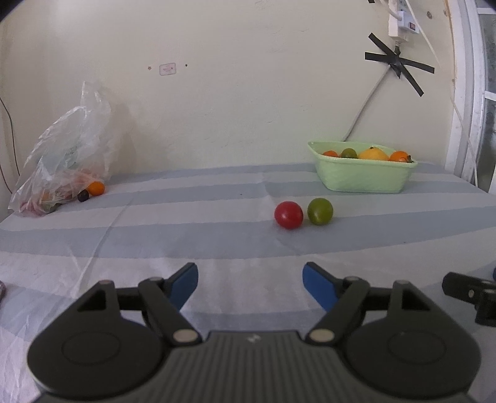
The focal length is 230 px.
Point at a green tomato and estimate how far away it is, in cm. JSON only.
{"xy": [319, 210], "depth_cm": 23.7}
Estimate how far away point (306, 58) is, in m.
0.377
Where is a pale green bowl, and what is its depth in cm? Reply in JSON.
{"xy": [340, 174], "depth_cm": 30.5}
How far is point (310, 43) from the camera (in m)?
0.360
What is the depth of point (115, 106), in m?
0.384
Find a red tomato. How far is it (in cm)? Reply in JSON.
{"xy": [288, 214], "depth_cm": 23.2}
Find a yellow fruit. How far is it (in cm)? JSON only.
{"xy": [372, 153], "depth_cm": 31.2}
